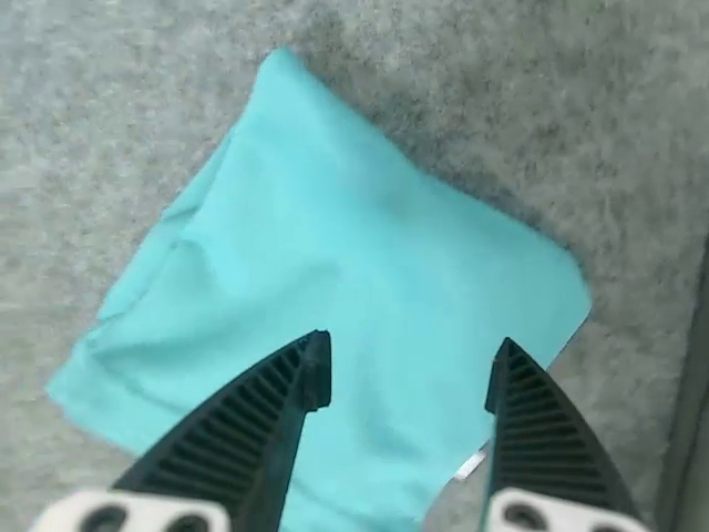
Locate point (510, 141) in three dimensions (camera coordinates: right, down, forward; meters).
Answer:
(0.055, -0.048, 0.190)

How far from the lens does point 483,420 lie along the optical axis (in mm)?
209

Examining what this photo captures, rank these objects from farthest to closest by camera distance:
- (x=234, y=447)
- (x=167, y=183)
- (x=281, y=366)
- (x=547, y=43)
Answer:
(x=167, y=183) > (x=547, y=43) > (x=281, y=366) > (x=234, y=447)

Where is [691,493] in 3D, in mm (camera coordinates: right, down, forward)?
(128, 89, 195)

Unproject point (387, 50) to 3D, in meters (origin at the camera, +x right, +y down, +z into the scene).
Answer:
(0.008, -0.082, 0.190)

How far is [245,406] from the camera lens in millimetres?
100

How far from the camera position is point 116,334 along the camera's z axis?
220 millimetres

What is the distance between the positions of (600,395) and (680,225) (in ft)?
0.24

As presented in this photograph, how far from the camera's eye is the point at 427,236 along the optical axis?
0.20 m

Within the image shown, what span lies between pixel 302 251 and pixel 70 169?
0.10 metres

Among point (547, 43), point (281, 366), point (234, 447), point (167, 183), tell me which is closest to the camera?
point (234, 447)

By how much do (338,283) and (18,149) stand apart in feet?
0.48

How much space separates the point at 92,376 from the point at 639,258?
0.23m

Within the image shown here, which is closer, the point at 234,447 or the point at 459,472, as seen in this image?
the point at 234,447

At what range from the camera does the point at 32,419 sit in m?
0.23

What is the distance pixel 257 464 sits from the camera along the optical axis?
0.09 m

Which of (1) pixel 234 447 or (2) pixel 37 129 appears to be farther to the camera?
(2) pixel 37 129

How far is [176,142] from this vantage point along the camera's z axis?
20.4cm

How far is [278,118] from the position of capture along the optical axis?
197 millimetres

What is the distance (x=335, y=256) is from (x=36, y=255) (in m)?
0.13

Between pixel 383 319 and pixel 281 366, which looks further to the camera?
pixel 383 319

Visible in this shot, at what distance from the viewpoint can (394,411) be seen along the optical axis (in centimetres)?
21.3

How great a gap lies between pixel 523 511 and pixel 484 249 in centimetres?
13.3
